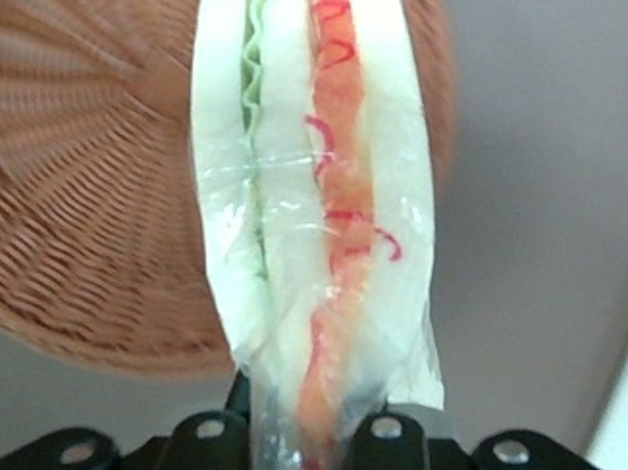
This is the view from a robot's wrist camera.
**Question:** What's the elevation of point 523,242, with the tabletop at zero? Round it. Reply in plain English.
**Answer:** Measured up from the tabletop, point 523,242 is at 0 centimeters.

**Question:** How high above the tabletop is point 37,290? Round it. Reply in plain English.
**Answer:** Relative to the tabletop, the height of point 37,290 is 4 centimeters.

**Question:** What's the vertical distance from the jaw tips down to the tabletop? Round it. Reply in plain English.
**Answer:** To bring its tips level with the tabletop, the hand must descend 26 centimeters.

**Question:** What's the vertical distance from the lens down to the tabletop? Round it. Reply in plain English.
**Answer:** The camera is 41 centimeters above the tabletop.

